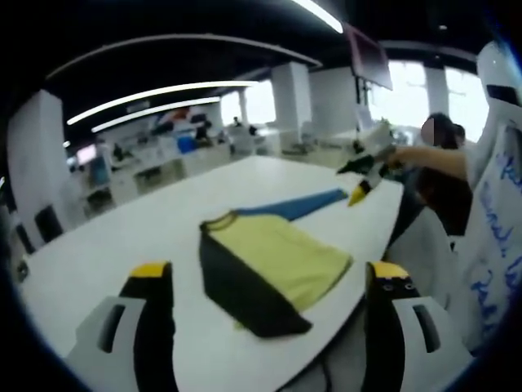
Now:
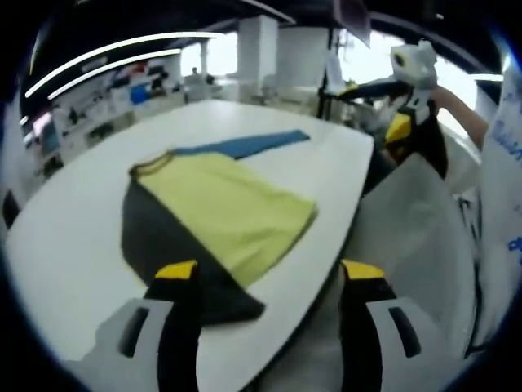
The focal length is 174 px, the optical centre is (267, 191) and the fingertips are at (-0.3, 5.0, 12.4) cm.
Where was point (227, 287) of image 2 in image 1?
[286, 311]
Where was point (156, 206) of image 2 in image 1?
[228, 256]
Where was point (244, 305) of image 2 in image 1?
[297, 323]
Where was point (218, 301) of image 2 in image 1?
[279, 320]
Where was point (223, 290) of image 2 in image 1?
[283, 313]
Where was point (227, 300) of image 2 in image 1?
[287, 320]
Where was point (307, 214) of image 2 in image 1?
[343, 264]
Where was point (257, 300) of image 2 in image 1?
[307, 320]
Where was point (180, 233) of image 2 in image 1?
[253, 277]
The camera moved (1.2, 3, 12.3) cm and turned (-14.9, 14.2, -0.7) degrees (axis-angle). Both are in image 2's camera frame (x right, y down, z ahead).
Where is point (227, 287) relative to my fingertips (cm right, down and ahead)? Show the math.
Same point in image 1: (286, 311)
Lens distortion: too large to triangulate
Depth ≈ 17.9 cm
Right of the camera ≈ -4.8 cm
Down from the camera ≈ 11.4 cm
From the fingertips = (right, down, depth) - fingertips = (-4.8, 11.4, 17.9) - (-0.3, 5.0, 12.4) = (-4.5, 6.4, 5.5) cm
Is that point where the fingertips would close? no
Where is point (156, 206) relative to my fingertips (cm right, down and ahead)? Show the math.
Same point in image 1: (228, 256)
Lens distortion: too large to triangulate
Depth ≈ 27.2 cm
Right of the camera ≈ -20.5 cm
Down from the camera ≈ 2.8 cm
From the fingertips = (right, down, depth) - fingertips = (-20.5, 2.8, 27.2) - (-0.3, 5.0, 12.4) = (-20.2, -2.2, 14.8) cm
Is that point where the fingertips would close? no
